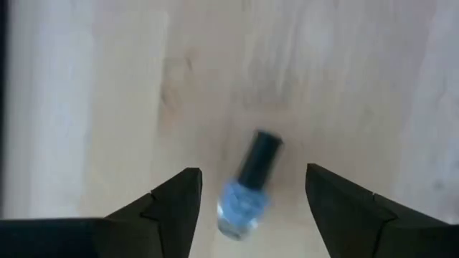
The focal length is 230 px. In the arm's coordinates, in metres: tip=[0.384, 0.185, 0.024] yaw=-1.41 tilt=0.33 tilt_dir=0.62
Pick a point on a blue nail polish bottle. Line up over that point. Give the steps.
Blue nail polish bottle: pixel (242, 203)
Spot straight below the gripper: (255, 163)
Error right in the picture ≈ -0.008 m
Error up in the picture ≈ -0.023 m
Picture right, in the arm's axes = (cos(yaw), sin(yaw)) = (cos(-1.41), sin(-1.41)) = (0.160, -0.987)
Picture up, in the arm's axes = (-sin(yaw), cos(yaw)) = (0.987, 0.160)
Move = error right * picture right + error up * picture up = -0.008 * (0.160, -0.987) + (-0.023) * (0.987, 0.160) = (-0.024, 0.004) m
Goal = tip + move = (0.384, 0.185) + (-0.024, 0.004) = (0.360, 0.189) m
Length of the move = sqrt((-0.024)^2 + 0.004^2) = 0.024 m
Already lined up (within 0.02 m)? 0.024 >= 0.02, so no
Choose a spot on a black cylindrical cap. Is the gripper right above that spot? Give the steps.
Black cylindrical cap: pixel (267, 142)
Spot straight below the gripper: (255, 163)
Error right in the picture ≈ 0.006 m
Error up in the picture ≈ 0.012 m
Picture right, in the arm's axes = (cos(yaw), sin(yaw)) = (cos(-1.41), sin(-1.41)) = (0.160, -0.987)
Picture up, in the arm's axes = (-sin(yaw), cos(yaw)) = (0.987, 0.160)
Move = error right * picture right + error up * picture up = 0.006 * (0.160, -0.987) + 0.012 * (0.987, 0.160) = (0.013, -0.004) m
Goal = tip + move = (0.384, 0.185) + (0.013, -0.004) = (0.397, 0.181) m
Length of the move = sqrt(0.013^2 + (-0.004)^2) = 0.014 m
Lined up (within 0.02 m)? 0.014 < 0.02, so yes
